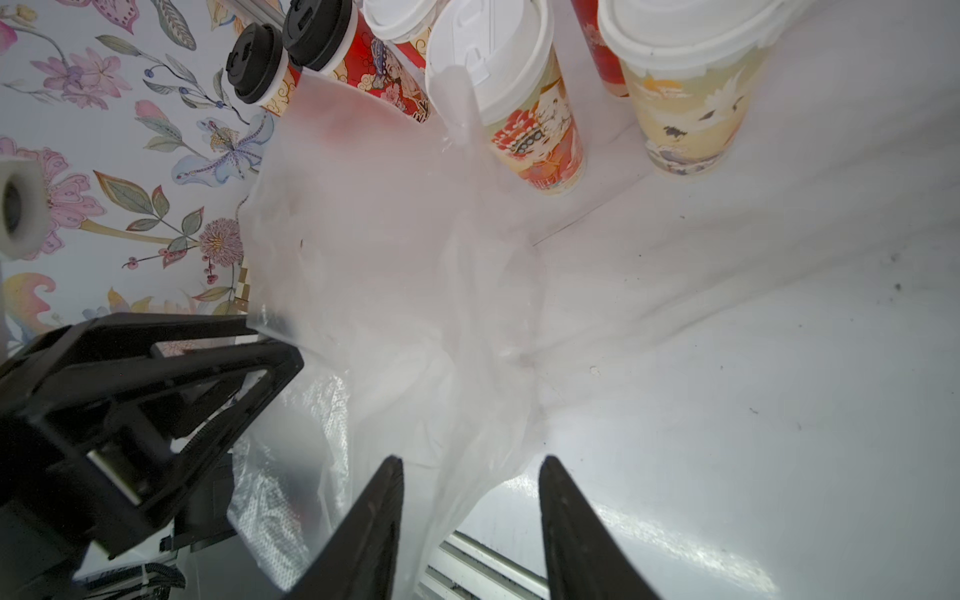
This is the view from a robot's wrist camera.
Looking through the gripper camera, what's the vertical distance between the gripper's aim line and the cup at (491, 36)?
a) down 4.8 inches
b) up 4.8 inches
b
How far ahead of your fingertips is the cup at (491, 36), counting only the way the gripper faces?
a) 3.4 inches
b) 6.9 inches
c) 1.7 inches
b
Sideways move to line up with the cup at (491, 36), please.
right 0.5 inches
